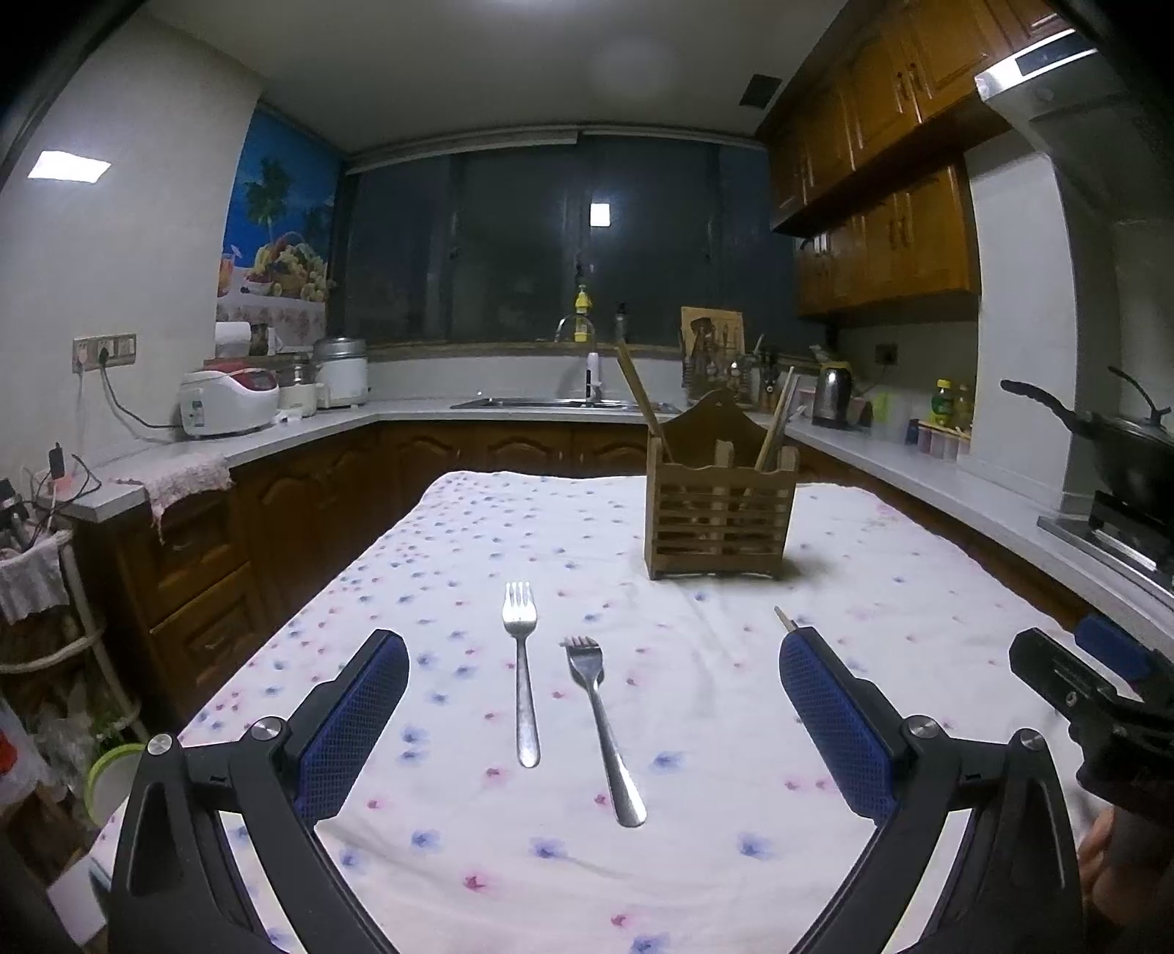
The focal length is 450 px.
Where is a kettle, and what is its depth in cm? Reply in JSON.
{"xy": [833, 389], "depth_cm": 141.9}
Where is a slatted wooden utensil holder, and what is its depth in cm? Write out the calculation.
Position in the image: (719, 518)
Endpoints: (717, 572), (724, 441)
Size in the image = √((724 - 717)² + (572 - 441)²) = 131 px
Real size ≈ 13.3 cm
Distance = focal length · real size / size in the image = 450 · 13.3 / 131 = 45.7 cm
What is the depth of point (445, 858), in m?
0.149
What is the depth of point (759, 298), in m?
1.945
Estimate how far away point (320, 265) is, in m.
1.800
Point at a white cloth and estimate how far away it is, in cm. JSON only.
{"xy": [462, 849], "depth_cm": 15.6}
